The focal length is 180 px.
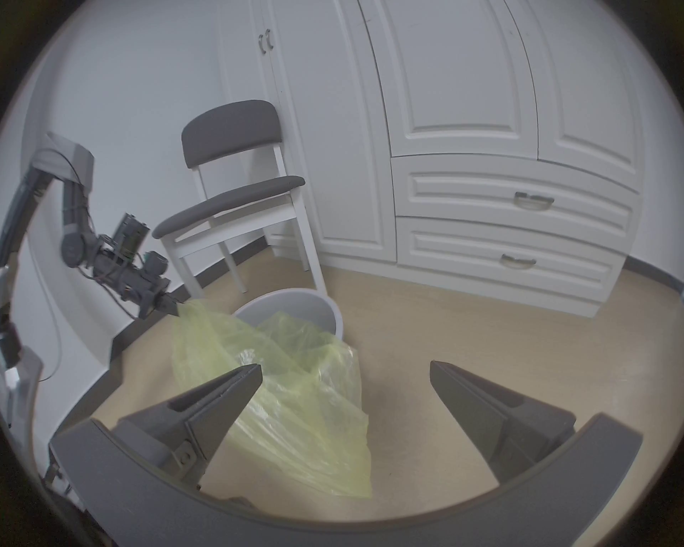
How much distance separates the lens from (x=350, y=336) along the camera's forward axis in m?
0.532

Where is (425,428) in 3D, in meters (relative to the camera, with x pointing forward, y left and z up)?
(0.285, -0.169, -0.310)

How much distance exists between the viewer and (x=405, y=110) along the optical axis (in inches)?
14.87

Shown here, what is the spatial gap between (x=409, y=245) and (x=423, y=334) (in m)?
0.294

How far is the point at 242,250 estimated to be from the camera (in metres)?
1.148

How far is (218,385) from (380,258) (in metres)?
0.679

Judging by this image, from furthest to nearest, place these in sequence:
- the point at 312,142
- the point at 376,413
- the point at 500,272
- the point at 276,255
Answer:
the point at 276,255 → the point at 312,142 → the point at 500,272 → the point at 376,413

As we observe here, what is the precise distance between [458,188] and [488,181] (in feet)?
0.271

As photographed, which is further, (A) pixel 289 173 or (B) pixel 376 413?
(A) pixel 289 173

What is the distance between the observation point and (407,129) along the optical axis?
1.335 feet

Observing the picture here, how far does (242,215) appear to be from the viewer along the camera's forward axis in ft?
1.240

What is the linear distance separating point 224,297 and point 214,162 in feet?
2.479

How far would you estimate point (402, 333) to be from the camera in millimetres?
504

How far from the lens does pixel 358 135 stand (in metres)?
0.483

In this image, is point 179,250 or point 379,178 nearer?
point 179,250

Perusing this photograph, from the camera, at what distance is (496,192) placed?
0.367 metres

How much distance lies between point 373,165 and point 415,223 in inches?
8.83

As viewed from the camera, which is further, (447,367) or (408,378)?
(408,378)

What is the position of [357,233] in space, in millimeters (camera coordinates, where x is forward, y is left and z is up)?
(698, -61, 157)

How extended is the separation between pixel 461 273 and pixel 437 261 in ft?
0.298

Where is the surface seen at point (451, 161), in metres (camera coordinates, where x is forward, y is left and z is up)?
(0.392, -0.286, 0.295)

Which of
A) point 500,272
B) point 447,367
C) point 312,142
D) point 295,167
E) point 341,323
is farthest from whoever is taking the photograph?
point 295,167

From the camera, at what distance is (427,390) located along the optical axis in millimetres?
354
